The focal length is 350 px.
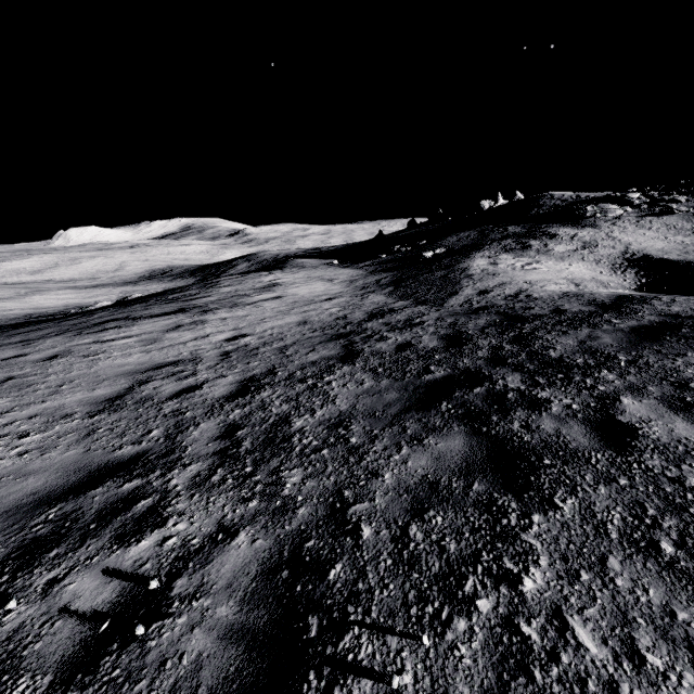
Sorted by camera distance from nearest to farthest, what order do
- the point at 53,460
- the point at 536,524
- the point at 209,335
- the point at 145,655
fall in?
1. the point at 145,655
2. the point at 536,524
3. the point at 53,460
4. the point at 209,335

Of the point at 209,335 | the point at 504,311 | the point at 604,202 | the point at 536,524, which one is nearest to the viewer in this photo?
the point at 536,524

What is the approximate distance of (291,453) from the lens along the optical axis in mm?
3703

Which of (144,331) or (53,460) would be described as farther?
(144,331)

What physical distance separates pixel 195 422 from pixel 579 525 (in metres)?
4.30

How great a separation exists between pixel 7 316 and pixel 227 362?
4764 cm

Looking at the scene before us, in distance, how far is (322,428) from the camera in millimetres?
4152

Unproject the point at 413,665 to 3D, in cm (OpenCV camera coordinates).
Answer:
(32, 154, 168)

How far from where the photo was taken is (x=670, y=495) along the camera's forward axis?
2.47 metres

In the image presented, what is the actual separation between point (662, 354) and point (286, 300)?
12330 mm

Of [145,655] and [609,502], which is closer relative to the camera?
[145,655]

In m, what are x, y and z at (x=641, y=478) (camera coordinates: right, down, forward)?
(2.26, 1.01, 2.66)

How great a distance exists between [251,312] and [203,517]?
10.4 m

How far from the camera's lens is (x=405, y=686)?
1605 millimetres

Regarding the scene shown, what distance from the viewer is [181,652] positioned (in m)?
1.90

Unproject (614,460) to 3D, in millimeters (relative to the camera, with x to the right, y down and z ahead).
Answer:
(2237, 948, 2904)

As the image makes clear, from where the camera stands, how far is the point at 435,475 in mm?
3037

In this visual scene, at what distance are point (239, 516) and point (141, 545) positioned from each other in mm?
722

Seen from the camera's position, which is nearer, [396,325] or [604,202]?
[396,325]

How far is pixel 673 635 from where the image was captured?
1651 millimetres

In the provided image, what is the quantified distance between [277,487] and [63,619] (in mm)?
1573

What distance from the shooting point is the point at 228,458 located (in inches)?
147

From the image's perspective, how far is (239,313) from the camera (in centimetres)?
1262
